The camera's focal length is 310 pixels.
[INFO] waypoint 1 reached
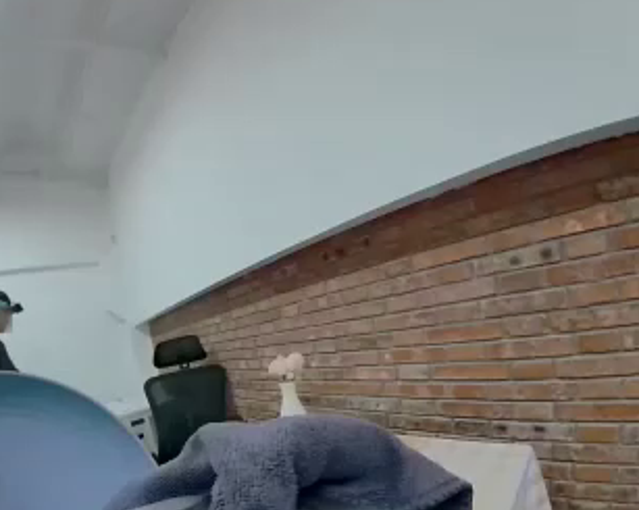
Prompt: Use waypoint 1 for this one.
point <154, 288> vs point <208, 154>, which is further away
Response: Point <154, 288>.

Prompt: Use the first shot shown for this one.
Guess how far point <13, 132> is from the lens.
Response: 2.08 m.

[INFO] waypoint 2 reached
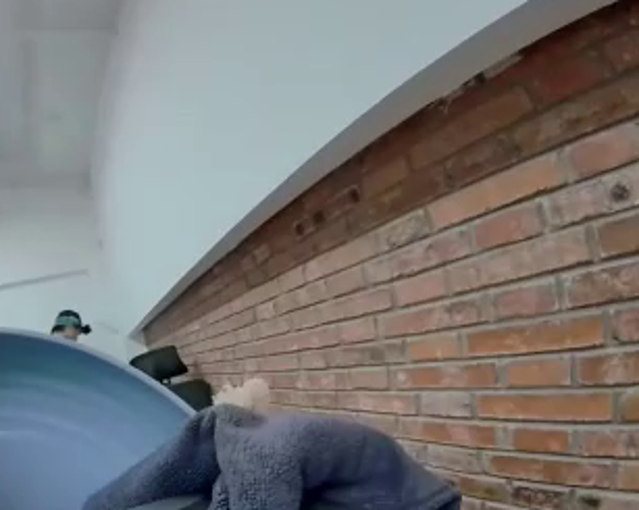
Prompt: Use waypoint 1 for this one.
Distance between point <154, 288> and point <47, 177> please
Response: 2.04 m.

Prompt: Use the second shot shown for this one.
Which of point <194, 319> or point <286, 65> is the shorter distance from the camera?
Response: Point <286, 65>.

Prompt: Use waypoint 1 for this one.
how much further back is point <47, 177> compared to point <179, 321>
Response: 0.36 m.

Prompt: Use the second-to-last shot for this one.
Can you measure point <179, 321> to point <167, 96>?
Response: 1.70 m.

